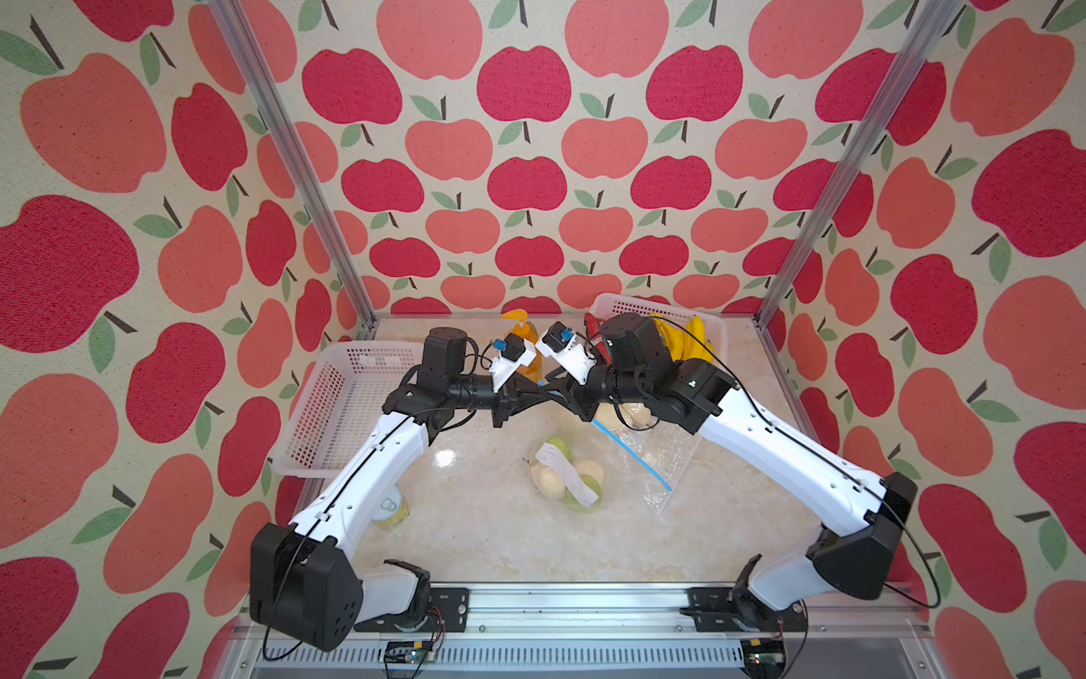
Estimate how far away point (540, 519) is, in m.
0.866
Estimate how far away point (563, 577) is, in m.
0.794
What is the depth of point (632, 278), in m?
1.183
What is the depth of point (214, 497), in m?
0.690
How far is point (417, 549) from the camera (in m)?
0.829
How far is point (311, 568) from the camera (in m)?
0.394
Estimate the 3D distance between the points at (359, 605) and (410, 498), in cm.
44.5
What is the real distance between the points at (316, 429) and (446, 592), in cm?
46.8
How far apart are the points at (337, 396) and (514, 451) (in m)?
0.470
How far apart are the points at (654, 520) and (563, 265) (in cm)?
67.9
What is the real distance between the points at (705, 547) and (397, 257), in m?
1.006
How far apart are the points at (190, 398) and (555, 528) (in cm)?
67.1
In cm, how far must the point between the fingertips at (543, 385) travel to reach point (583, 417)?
10.8
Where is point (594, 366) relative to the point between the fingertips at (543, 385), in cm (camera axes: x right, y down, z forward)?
7.6, -3.3, -7.7
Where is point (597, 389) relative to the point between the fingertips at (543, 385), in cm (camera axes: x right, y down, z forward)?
7.6, -0.2, -9.9
